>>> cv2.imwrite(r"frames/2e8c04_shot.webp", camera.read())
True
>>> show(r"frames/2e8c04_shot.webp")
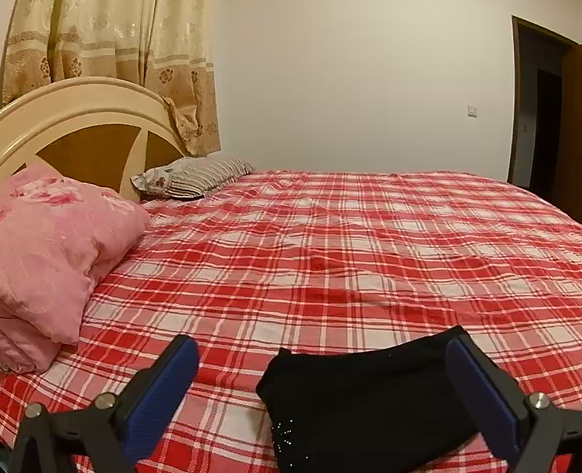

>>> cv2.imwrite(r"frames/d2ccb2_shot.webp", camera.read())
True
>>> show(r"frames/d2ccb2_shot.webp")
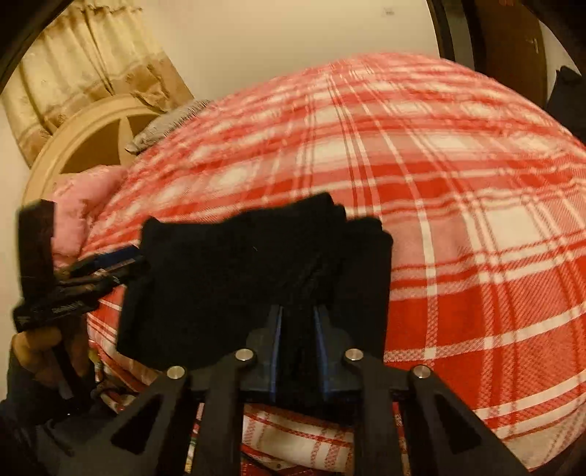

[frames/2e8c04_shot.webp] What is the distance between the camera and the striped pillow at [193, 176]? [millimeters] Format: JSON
{"estimate_mm": 1207}

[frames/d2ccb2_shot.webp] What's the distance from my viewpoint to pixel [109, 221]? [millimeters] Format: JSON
{"estimate_mm": 492}

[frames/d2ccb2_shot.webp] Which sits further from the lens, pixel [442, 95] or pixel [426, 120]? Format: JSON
{"estimate": "pixel [442, 95]"}

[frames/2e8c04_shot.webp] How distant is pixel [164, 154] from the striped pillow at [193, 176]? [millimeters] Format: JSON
{"estimate_mm": 296}

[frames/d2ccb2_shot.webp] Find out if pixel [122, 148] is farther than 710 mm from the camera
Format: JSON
{"estimate": true}

